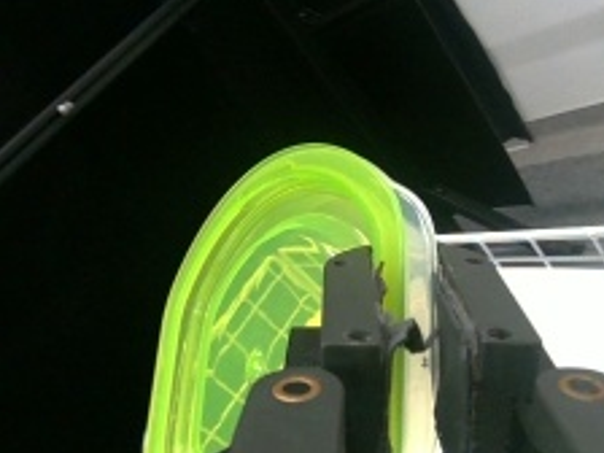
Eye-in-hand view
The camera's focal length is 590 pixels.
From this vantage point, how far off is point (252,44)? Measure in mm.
1405 mm
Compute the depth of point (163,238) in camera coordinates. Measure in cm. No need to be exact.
124 cm
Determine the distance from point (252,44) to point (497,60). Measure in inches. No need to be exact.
33 in
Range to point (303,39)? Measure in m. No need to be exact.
1.47 m
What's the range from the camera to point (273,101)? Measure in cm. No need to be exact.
143 cm
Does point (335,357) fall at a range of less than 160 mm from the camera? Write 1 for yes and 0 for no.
1
